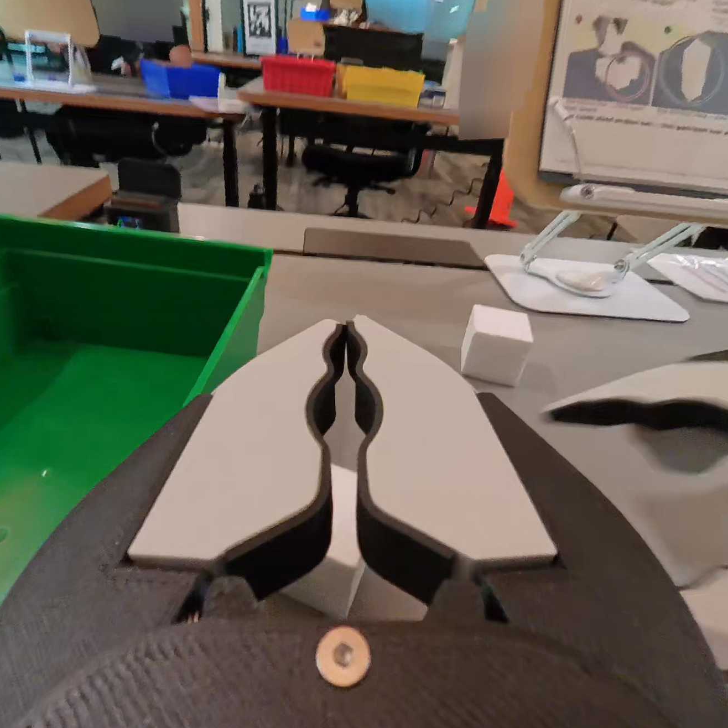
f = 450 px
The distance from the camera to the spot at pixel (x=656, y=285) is 64.6 centimeters.
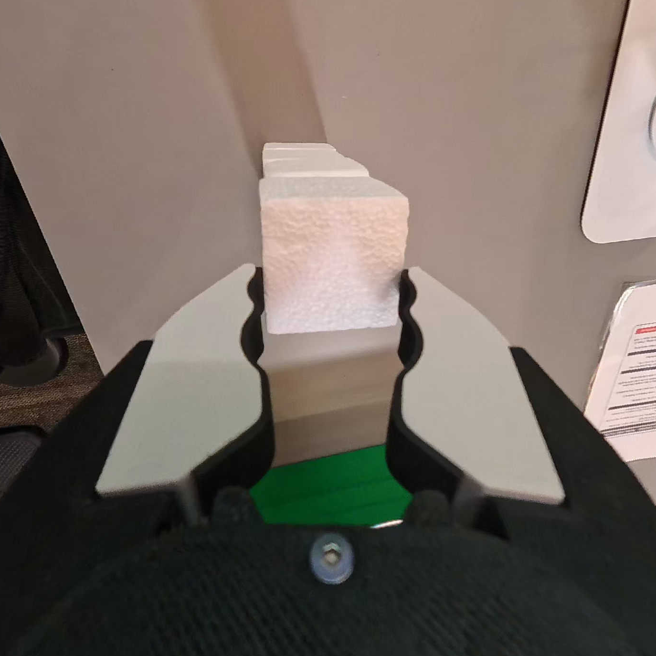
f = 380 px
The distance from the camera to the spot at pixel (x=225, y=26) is 24.4 centimeters.
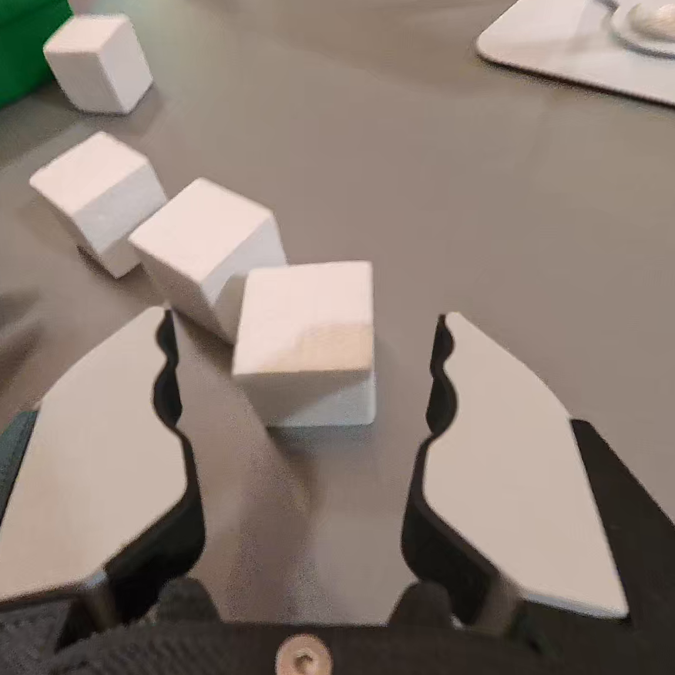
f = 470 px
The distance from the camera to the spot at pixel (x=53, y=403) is 8.7 centimeters.
